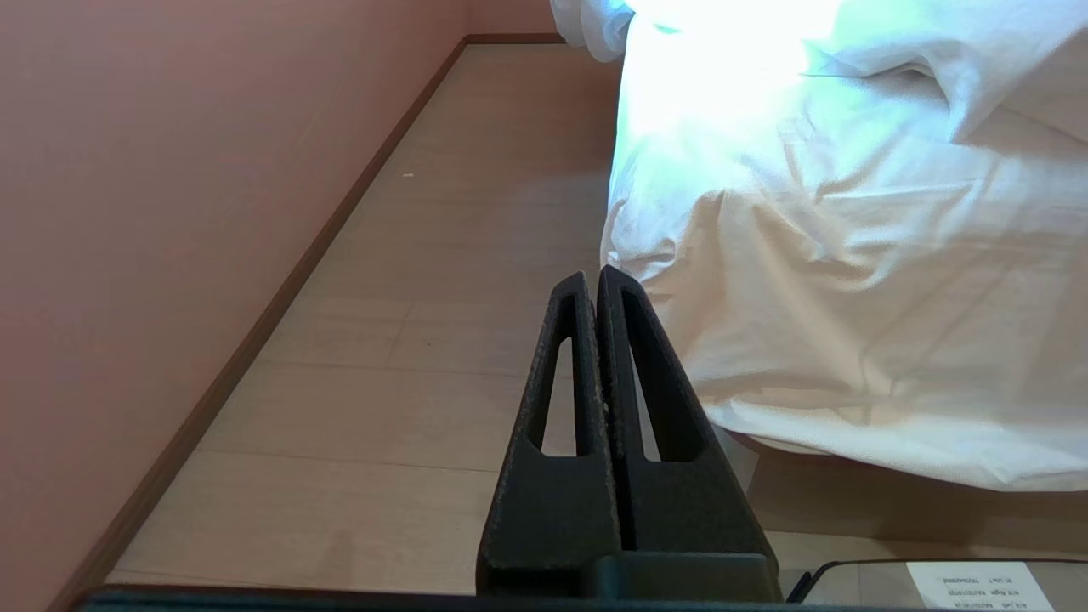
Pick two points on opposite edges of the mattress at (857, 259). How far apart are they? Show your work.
Physical size ≈ 32.9 cm
Endpoints: (834, 454), (879, 75)
Size in pixels = sqrt((879 - 834)^2 + (454 - 75)^2) = 382 px
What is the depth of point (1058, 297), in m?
0.423
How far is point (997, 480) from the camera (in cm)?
48.2
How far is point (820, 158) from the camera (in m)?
0.426
